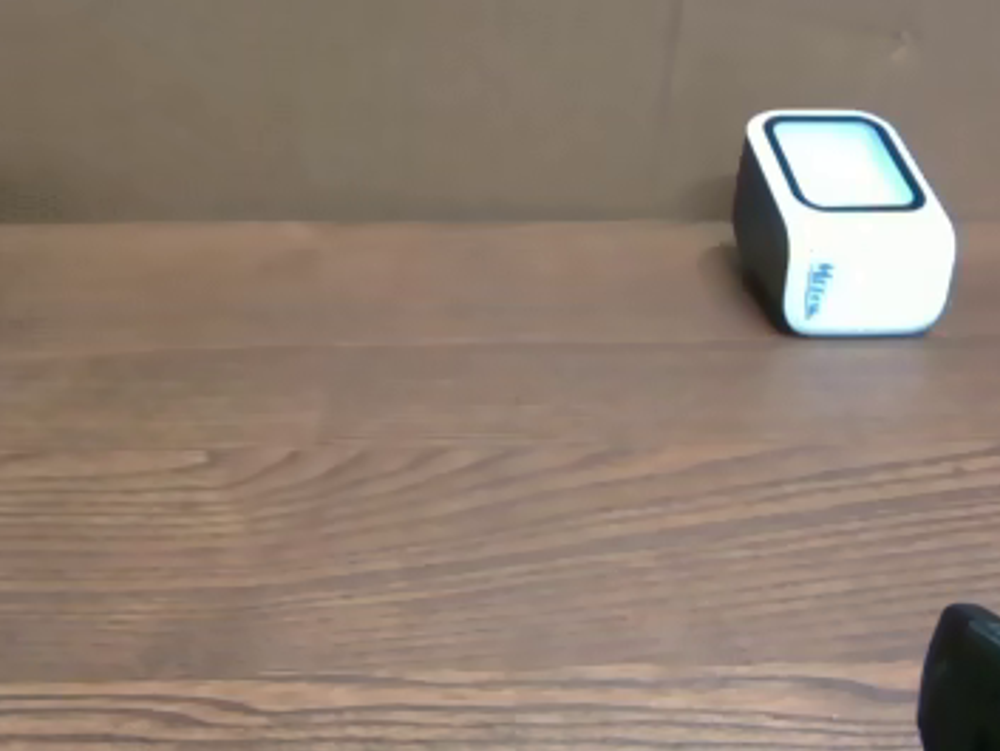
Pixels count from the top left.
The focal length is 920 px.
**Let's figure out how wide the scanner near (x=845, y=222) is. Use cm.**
11

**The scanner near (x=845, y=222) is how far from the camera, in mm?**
465

